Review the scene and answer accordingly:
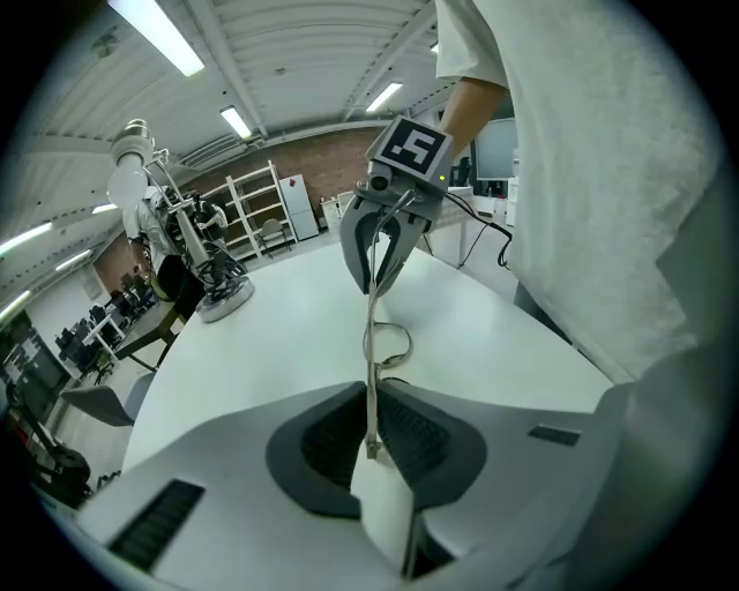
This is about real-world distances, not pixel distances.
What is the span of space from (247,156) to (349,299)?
5.139m

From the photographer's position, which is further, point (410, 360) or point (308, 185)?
point (308, 185)

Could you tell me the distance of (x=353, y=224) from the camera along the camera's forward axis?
0.608 feet

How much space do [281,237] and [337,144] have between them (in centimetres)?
289.5

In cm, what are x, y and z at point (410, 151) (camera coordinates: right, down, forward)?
(4.3, -14.1, 14.4)

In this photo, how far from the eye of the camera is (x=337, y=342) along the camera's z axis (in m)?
0.210

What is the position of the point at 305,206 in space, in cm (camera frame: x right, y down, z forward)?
(-145.6, -202.4, 372.1)

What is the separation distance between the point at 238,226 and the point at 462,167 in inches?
214.42

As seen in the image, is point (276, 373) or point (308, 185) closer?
point (276, 373)

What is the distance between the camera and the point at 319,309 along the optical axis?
275mm

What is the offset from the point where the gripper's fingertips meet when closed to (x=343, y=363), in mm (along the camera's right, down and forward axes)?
(-34, 25, 73)

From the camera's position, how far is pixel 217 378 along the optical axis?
0.594 ft

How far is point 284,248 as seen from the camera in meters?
3.697

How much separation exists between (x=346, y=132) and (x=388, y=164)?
542.3 cm

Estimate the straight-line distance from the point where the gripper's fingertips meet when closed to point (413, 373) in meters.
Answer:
0.066

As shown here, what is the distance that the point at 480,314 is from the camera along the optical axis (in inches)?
7.84

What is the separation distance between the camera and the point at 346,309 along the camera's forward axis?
26.1 cm

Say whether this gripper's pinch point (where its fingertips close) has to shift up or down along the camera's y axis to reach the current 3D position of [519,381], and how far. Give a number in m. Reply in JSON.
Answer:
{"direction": "down", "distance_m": 0.030}

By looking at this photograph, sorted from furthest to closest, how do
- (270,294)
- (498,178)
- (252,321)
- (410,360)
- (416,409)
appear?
(498,178) > (270,294) > (252,321) > (410,360) > (416,409)

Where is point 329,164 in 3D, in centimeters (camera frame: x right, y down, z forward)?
(-98.8, -334.6, 390.8)

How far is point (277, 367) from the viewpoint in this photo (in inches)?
7.48

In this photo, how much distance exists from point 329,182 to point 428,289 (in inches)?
195.23

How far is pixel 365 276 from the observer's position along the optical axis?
18.2cm

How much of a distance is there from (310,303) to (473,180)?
4.778 m

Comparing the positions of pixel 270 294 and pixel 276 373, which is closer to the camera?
pixel 276 373

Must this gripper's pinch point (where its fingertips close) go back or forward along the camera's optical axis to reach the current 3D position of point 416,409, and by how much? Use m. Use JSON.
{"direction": "back", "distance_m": 0.047}

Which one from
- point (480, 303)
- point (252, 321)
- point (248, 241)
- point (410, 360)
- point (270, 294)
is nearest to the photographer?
point (410, 360)
